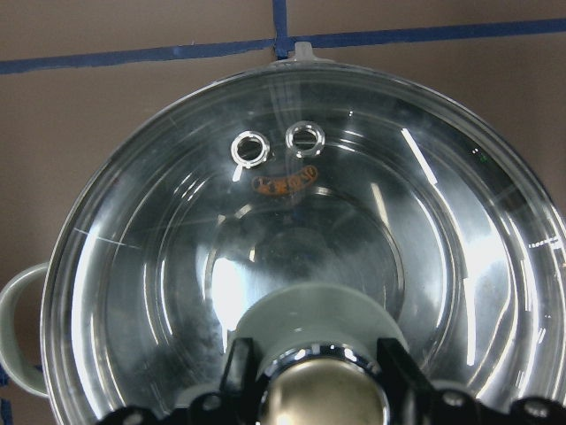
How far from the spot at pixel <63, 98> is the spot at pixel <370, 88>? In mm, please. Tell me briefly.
Somewhere around 235 millimeters.
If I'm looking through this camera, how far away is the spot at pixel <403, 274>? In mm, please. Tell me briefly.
Approximately 270 millimeters.
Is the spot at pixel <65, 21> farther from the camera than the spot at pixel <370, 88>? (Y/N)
Y.
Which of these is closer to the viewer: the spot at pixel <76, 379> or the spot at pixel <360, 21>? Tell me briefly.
Should be the spot at pixel <76, 379>.
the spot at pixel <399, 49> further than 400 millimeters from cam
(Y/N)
N.
